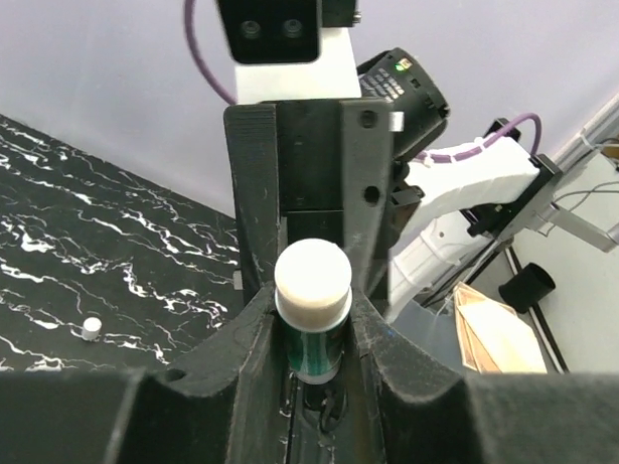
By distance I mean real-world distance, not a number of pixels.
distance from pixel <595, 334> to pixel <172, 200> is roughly 261.1 centimeters
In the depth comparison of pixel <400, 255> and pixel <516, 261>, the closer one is pixel <400, 255>.
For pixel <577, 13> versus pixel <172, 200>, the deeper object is pixel <172, 200>.
